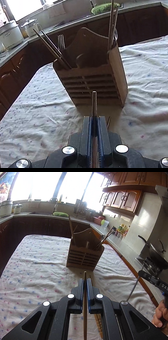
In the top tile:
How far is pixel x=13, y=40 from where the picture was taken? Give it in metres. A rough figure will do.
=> Roughly 1.57 metres from the viewpoint.
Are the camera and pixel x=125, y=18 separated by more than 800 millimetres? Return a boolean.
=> True
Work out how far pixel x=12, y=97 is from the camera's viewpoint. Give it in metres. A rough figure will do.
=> About 1.29 metres from the camera.
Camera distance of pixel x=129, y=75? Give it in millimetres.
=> The camera is 437 millimetres from pixel x=129, y=75.
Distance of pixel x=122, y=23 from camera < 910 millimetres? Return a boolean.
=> False
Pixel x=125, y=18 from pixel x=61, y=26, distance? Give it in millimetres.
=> About 635 millimetres apart.
